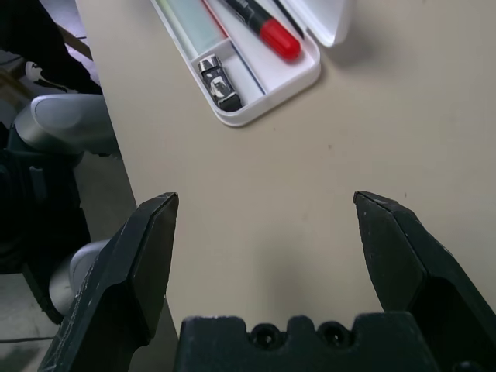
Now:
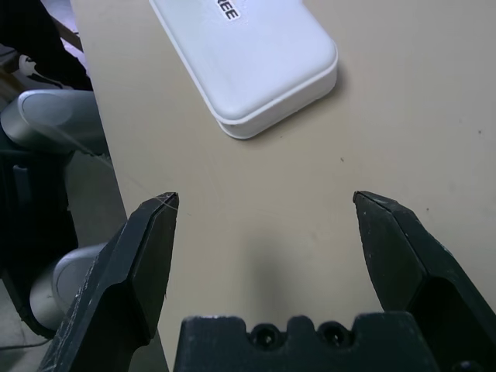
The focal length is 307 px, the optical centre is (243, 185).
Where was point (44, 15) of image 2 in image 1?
[49, 21]
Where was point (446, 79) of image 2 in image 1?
[425, 71]
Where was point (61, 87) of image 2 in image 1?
[66, 91]
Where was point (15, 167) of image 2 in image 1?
[31, 167]
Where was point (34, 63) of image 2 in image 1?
[40, 69]
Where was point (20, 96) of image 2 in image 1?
[33, 101]
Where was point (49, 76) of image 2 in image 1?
[55, 81]
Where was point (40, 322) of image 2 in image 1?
[59, 311]
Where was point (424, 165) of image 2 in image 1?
[406, 150]
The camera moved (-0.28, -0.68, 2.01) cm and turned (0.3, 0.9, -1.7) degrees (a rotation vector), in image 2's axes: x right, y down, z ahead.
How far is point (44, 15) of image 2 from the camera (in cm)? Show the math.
Match in image 1: (49, 21)
Lens distortion: small
Corrected for the turn = (49, 21) rotated by (-0.3, -0.9, 1.7) degrees = (48, 16)
Shift in x = 48 - 44 = 4 px, too small to triangulate
Depth by eye ~ 88.1 cm
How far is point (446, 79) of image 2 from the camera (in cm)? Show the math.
Match in image 1: (425, 71)
Lens distortion: small
Corrected for the turn = (425, 71) rotated by (-0.3, -0.9, 1.7) degrees = (421, 79)
Shift in x = 421 - 446 = -25 px
Pixels from centre = 421 - 243 = 178 px
Depth = (focal length * move right - pixels from centre * move ahead) / shift = (307 * (-0.28) - 178 * 2.01) / (-25) = (-85.96 - 357.78) / (-25) = -443.74 / (-25) = 17.7 cm
